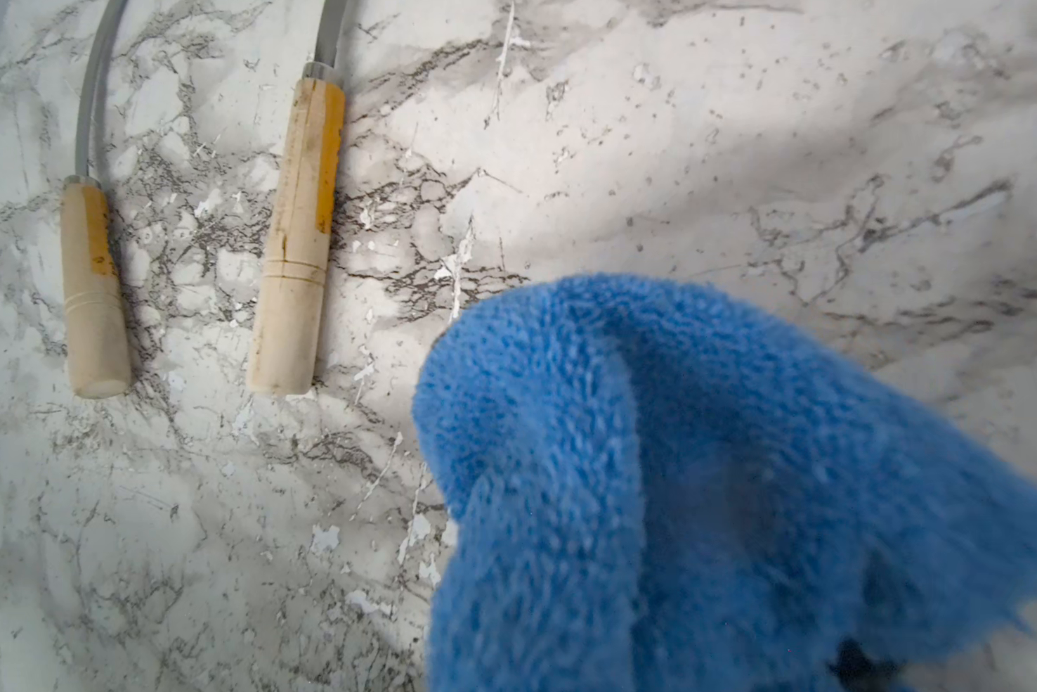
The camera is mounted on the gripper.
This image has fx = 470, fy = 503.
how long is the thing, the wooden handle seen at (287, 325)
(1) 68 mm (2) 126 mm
2
